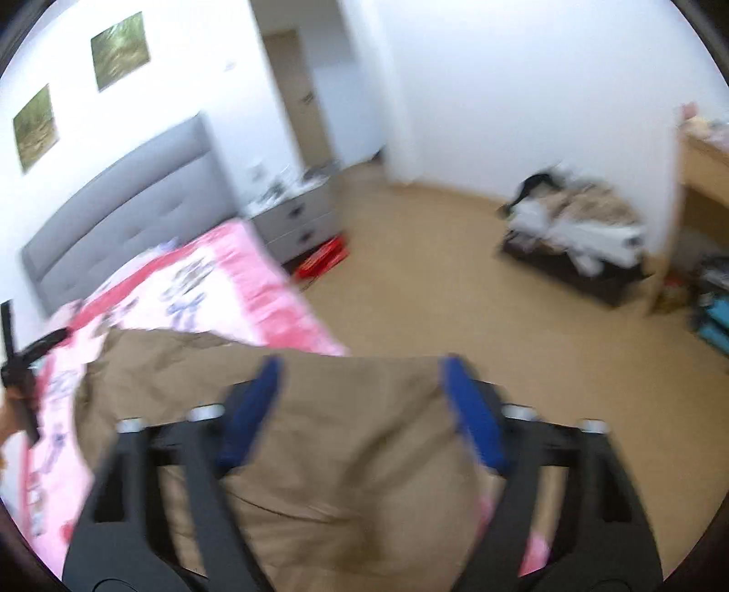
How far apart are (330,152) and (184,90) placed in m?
2.028

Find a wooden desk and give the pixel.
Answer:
(702, 173)

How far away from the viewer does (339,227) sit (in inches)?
63.61

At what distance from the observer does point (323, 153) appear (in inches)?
114.89

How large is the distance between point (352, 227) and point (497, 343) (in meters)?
1.287

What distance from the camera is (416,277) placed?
1300 millimetres

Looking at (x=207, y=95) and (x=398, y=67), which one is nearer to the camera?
(x=207, y=95)

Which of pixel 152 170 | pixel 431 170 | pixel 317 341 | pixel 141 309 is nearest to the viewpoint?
pixel 317 341

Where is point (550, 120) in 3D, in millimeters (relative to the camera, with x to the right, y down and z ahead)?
(963, -861, 1004)

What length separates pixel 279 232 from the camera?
1422 millimetres

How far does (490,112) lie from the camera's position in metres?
1.293

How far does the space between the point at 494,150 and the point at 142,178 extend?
207.8 cm

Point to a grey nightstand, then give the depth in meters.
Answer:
(296, 219), 1.452 meters

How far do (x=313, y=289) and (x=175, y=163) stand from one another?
1.073 m

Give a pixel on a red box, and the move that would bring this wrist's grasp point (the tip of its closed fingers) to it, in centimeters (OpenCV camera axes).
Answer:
(324, 260), offset (-20.5, -18.9, 136.1)

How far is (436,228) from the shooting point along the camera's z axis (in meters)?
1.636

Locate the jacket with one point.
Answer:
(356, 433)

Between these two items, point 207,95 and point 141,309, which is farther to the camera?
point 207,95

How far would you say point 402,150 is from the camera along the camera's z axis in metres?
2.082

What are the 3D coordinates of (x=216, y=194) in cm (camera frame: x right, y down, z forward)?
(-79.9, -51.7, 132.5)

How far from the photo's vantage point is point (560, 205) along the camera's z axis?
2.851 ft
